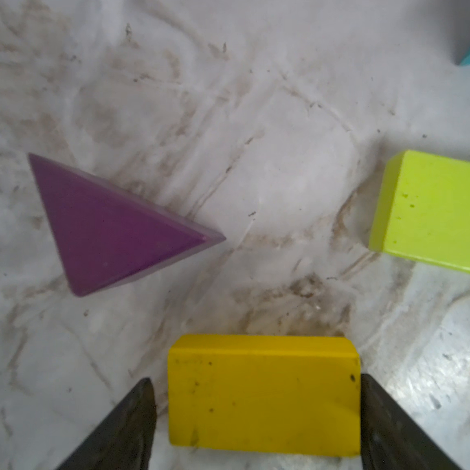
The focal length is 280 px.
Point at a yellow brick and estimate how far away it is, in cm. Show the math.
Location: (259, 392)
Edge pixels: (168, 393), (359, 397)
Apparent size = √((359 - 168)² + (397 - 393)²) = 191 px
Actual size ≈ 5.7 cm
Distance = focal length · actual size / apparent size = 280 · 5.7 / 191 = 8.4 cm
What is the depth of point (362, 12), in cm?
9.7
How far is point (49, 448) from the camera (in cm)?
10.7
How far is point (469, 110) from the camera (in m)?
0.094
